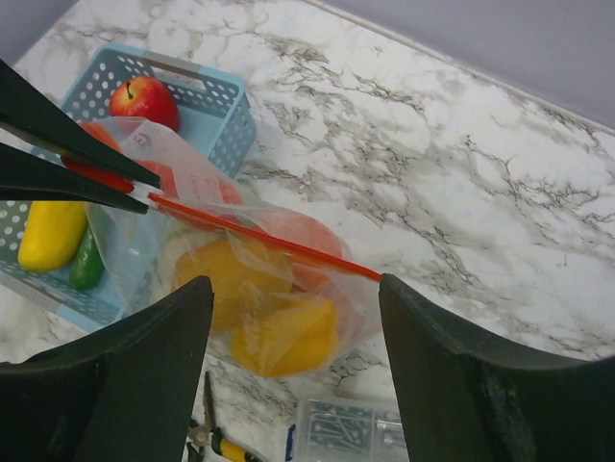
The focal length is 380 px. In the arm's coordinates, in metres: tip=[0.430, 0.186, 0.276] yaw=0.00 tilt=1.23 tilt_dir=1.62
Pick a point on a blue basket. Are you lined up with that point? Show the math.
Blue basket: at (229, 120)
Going straight down, the gripper lands at: (325, 321)
Offset right in the picture ~ -0.102 m
Offset up in the picture ~ 0.215 m
Picture right, in the arm's axes = (cos(yaw), sin(yaw)) = (cos(0.00), sin(0.00)) = (1.000, 0.000)
Picture up, in the arm's axes = (-sin(yaw), cos(yaw)) = (0.000, 1.000)
Move = offset right * picture right + offset up * picture up = -0.102 * (1.000, 0.000) + 0.215 * (0.000, 1.000) = (-0.102, 0.215) m
New position = tip + move = (0.430, 0.186) + (-0.102, 0.215) = (0.328, 0.401) m
Length of the move = sqrt((-0.102)**2 + 0.215**2) = 0.238 m
Lined up (within 0.02 m)? 0.238 >= 0.02, so no
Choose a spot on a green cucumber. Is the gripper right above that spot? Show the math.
Green cucumber: at (86, 271)
Going straight down, the gripper lands at: (325, 321)
Offset right in the picture ~ -0.286 m
Offset up in the picture ~ 0.076 m
Picture right, in the arm's axes = (cos(yaw), sin(yaw)) = (cos(0.00), sin(0.00)) = (1.000, 0.000)
Picture up, in the arm's axes = (-sin(yaw), cos(yaw)) = (0.000, 1.000)
Move = offset right * picture right + offset up * picture up = -0.286 * (1.000, 0.000) + 0.076 * (0.000, 1.000) = (-0.286, 0.076) m
New position = tip + move = (0.430, 0.186) + (-0.286, 0.076) = (0.144, 0.262) m
Length of the move = sqrt((-0.286)**2 + 0.076**2) = 0.296 m
Lined up (within 0.02 m)? 0.296 >= 0.02, so no
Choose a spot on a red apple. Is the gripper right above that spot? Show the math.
Red apple: at (141, 96)
Going straight down, the gripper lands at: (325, 321)
Offset right in the picture ~ -0.219 m
Offset up in the picture ~ 0.273 m
Picture right, in the arm's axes = (cos(yaw), sin(yaw)) = (cos(0.00), sin(0.00)) = (1.000, 0.000)
Picture up, in the arm's axes = (-sin(yaw), cos(yaw)) = (0.000, 1.000)
Move = offset right * picture right + offset up * picture up = -0.219 * (1.000, 0.000) + 0.273 * (0.000, 1.000) = (-0.219, 0.273) m
New position = tip + move = (0.430, 0.186) + (-0.219, 0.273) = (0.211, 0.459) m
Length of the move = sqrt((-0.219)**2 + 0.273**2) = 0.350 m
Lined up (within 0.02 m)? 0.350 >= 0.02, so no
